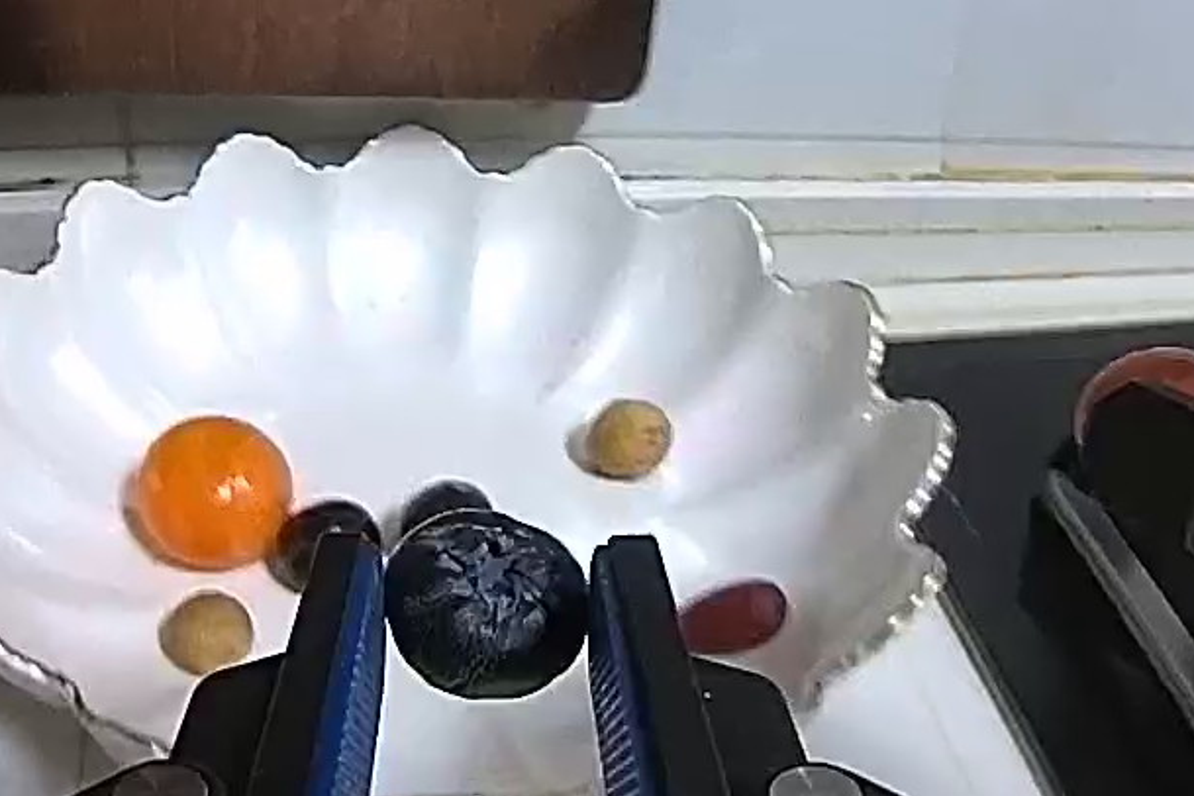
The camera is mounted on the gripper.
If a gripper meant to grasp the rightmost of the red date or the small orange mandarin at (216, 493) in the image slipped onto the other one, which did it end up grasping?
Answer:
the small orange mandarin
A person stands opposite the camera, facing it. Is 'reach right from the pale brown longan' the right advice for getting the small orange mandarin at (216, 493)?
Answer:
yes
Using screen coordinates where y increases downward, is the dy needed to move a cursor from the red date to the pale brown longan negative or positive?
Answer:
negative
